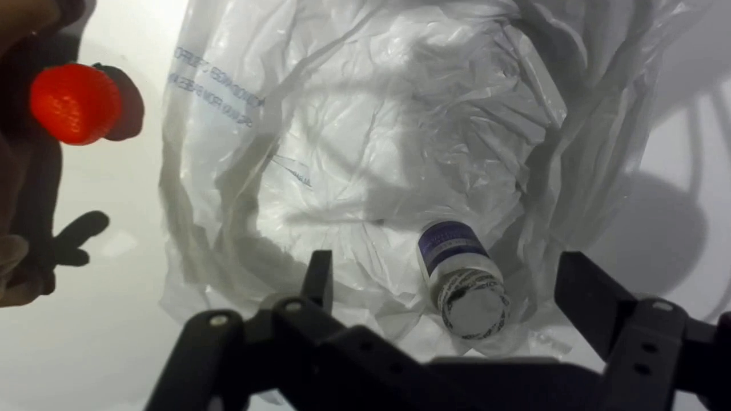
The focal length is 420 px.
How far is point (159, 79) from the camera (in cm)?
26.4
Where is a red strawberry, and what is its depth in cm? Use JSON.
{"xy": [76, 104], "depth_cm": 22.9}
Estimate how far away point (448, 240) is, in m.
0.27
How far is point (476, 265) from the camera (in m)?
0.24
